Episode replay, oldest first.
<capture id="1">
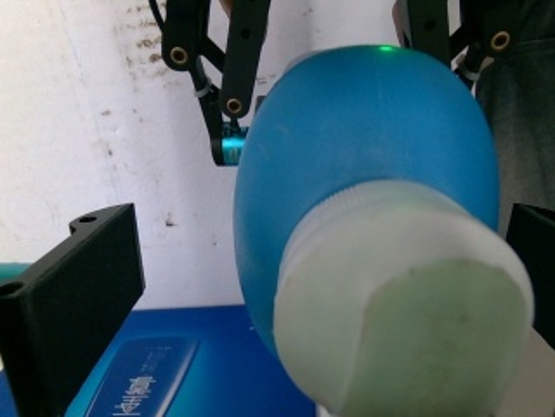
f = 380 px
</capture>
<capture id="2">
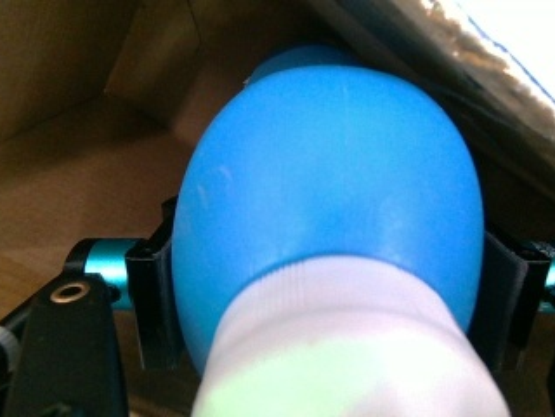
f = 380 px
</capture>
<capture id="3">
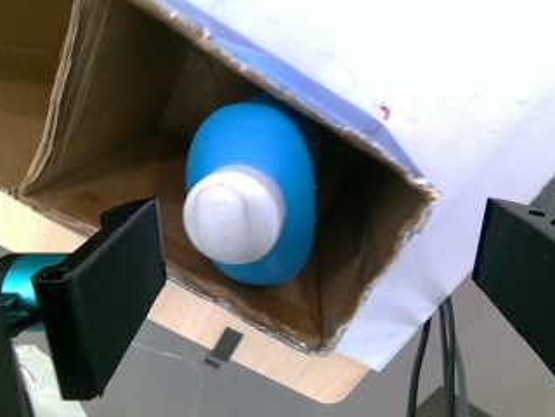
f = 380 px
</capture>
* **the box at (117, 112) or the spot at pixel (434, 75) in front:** the box at (117, 112)
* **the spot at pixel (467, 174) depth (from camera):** 306 millimeters
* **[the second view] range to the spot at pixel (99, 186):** 137 millimeters
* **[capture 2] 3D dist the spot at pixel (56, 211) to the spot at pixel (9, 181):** 15 millimeters
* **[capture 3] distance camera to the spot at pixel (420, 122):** 294 millimeters
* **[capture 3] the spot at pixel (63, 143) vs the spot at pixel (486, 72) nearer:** the spot at pixel (63, 143)
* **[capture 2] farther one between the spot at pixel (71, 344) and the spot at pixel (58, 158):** the spot at pixel (58, 158)
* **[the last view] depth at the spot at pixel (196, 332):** 422 millimeters
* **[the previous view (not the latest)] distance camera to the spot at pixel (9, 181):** 112 millimeters
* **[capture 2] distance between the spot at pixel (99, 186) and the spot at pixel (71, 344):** 91 millimeters
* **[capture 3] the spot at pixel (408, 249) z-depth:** 335 millimeters
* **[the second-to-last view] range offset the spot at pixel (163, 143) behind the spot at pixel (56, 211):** 84 millimeters
